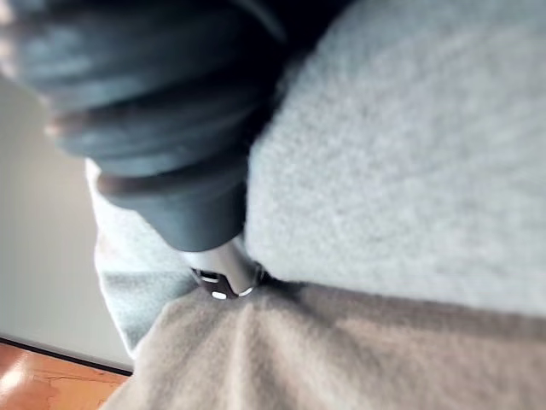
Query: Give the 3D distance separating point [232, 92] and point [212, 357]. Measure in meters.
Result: About 0.08 meters apart.
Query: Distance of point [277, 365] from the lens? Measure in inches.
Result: Close to 3 inches.
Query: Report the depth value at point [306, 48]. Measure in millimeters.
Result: It's 52 millimeters away.
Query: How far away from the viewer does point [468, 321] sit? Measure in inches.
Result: Approximately 2 inches.
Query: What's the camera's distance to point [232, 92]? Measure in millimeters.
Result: Looks like 54 millimeters.
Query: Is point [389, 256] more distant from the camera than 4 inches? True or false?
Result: False
